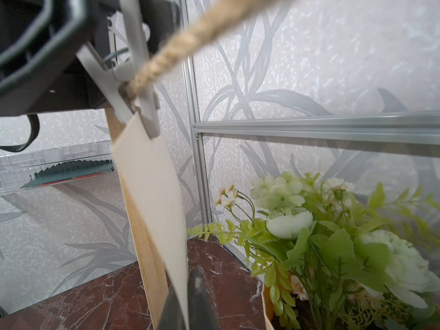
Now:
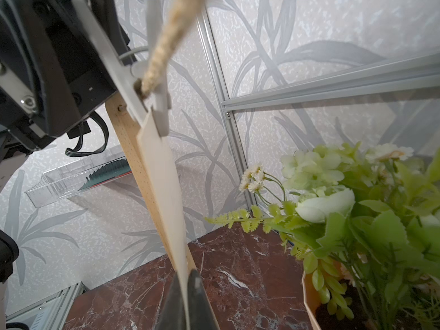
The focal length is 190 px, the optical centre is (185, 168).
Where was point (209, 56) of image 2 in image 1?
[187, 80]
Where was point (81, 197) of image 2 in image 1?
[20, 196]
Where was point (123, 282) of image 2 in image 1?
[59, 303]
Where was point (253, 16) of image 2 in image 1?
[233, 55]
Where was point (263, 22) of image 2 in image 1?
[241, 63]
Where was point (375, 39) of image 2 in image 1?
[326, 99]
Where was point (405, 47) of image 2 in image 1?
[345, 109]
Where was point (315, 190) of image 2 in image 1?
[283, 209]
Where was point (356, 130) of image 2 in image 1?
[306, 166]
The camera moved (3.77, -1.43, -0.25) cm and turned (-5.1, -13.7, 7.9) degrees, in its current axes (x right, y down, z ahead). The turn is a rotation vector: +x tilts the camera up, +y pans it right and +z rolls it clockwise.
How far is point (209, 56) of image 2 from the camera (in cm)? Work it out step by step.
Match in image 1: (187, 80)
Lens distortion: small, but non-square pixels can throw off triangulation
Estimated depth ~ 62.4 cm
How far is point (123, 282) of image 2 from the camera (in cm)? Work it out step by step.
Match in image 1: (59, 303)
Lens distortion: small, but non-square pixels can throw off triangulation
Estimated depth ~ 64.1 cm
